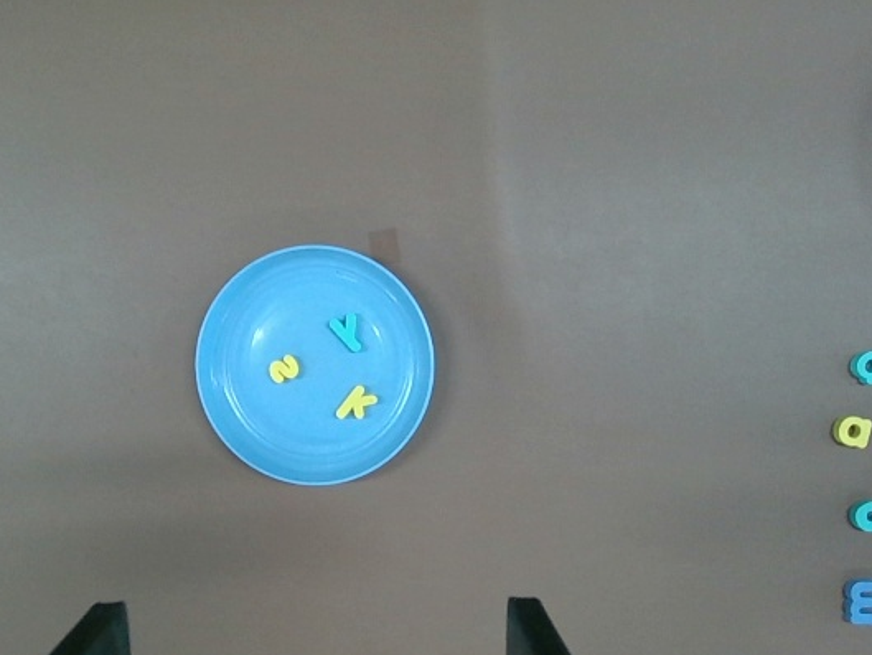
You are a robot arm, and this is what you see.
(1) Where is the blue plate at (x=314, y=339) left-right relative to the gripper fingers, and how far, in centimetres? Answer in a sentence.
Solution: The horizontal offset in the image from the tool tip to the blue plate at (x=314, y=339) is 3.1 centimetres to the left.
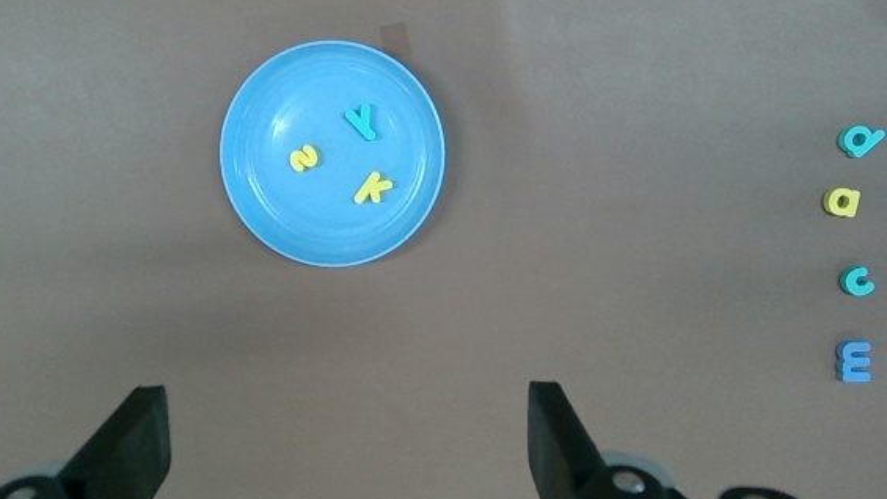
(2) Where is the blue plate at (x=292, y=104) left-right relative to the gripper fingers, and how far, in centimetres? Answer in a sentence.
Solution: The horizontal offset in the image from the tool tip to the blue plate at (x=292, y=104) is 7.7 centimetres to the left.
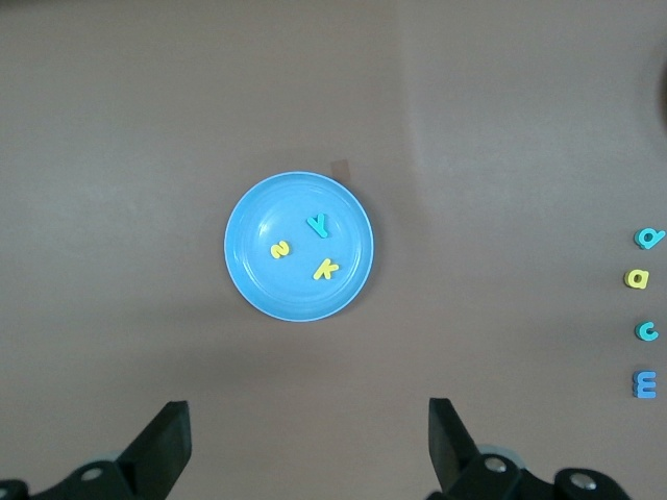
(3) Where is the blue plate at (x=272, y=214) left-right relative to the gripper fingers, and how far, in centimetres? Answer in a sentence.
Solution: The horizontal offset in the image from the tool tip to the blue plate at (x=272, y=214) is 7.8 centimetres to the left.
